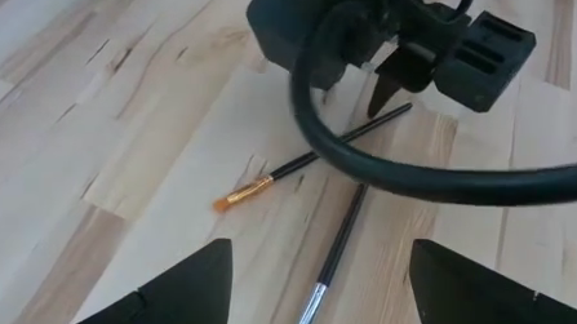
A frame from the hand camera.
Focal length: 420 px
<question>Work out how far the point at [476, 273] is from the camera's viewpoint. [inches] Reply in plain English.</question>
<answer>Close to 3.3 inches.</answer>
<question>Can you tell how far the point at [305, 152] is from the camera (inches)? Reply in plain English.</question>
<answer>Close to 11.6 inches.</answer>
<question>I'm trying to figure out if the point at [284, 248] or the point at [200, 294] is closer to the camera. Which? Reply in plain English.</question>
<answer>The point at [200, 294] is nearer the lens.</answer>
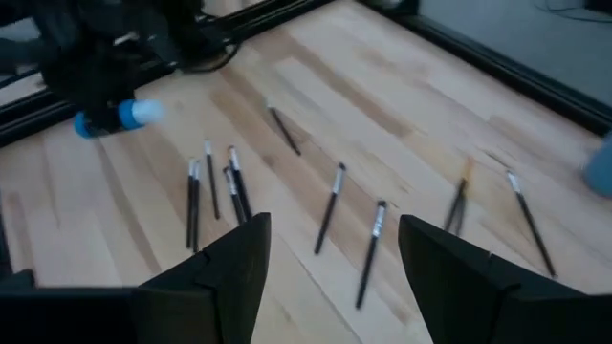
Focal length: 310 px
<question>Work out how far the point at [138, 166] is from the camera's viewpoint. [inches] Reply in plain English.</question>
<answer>Close to 17.6 inches.</answer>
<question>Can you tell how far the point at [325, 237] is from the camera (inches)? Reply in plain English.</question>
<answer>Close to 14.7 inches.</answer>
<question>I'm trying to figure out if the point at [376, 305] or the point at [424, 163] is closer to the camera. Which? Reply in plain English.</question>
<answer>The point at [376, 305] is nearer the lens.</answer>
